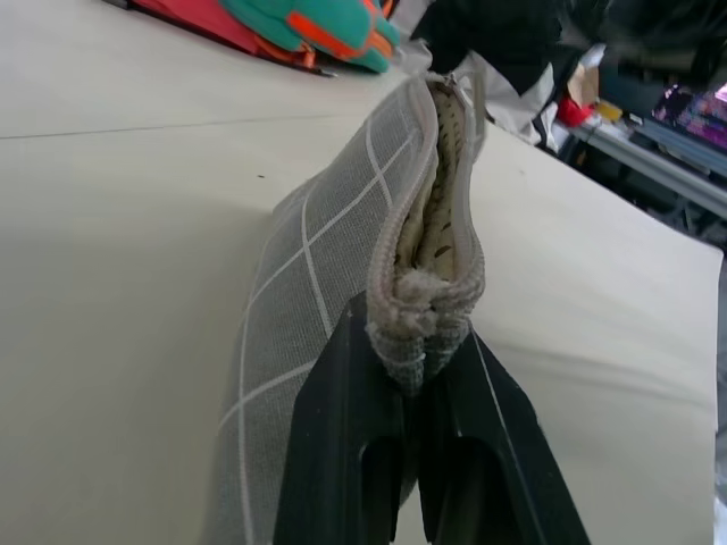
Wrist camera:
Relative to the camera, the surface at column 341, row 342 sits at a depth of 6.8 cm.
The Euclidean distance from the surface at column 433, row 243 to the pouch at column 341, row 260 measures 4.0 cm.
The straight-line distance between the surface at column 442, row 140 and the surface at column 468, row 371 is 7.2 cm.
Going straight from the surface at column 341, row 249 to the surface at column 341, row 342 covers 5.9 cm.
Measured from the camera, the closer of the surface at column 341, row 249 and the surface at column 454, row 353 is the surface at column 454, row 353.
